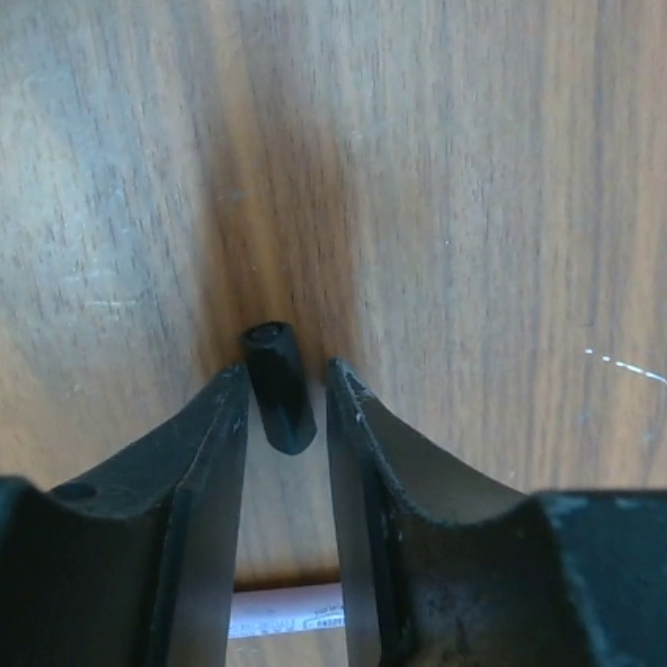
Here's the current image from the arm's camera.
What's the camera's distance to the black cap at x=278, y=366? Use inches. 5.5 inches.
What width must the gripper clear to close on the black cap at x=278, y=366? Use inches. 0.5 inches.
